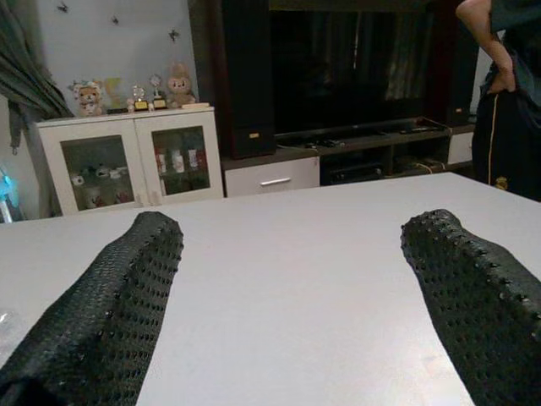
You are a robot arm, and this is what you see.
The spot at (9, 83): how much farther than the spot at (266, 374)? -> 1.02 m.
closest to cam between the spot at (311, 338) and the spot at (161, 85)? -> The spot at (311, 338).
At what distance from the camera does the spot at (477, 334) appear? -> 0.07 m.
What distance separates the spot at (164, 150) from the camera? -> 1.38 m.
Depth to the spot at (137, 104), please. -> 1.47 m.
